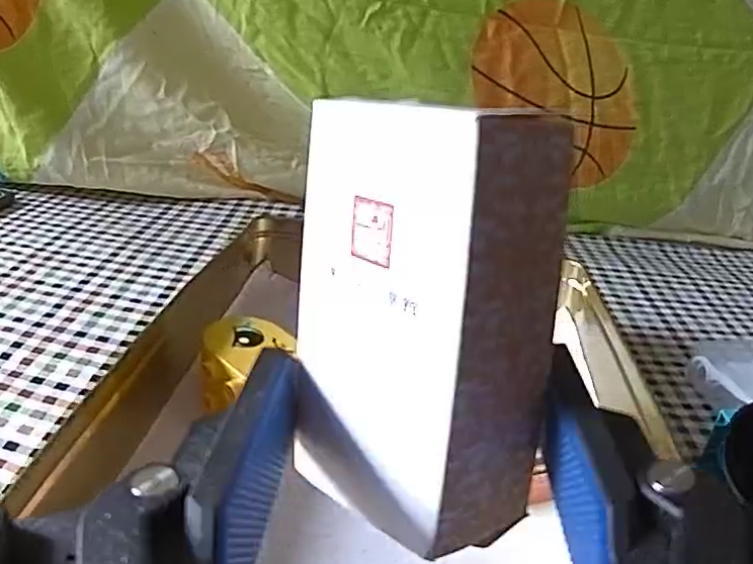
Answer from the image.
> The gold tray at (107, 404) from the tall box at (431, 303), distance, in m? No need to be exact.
It's about 0.16 meters.
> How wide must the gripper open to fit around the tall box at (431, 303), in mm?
Maybe 44 millimeters.
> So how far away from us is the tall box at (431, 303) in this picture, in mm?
Estimated at 89 millimeters.
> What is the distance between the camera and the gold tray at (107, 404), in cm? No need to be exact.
19 centimeters, roughly.
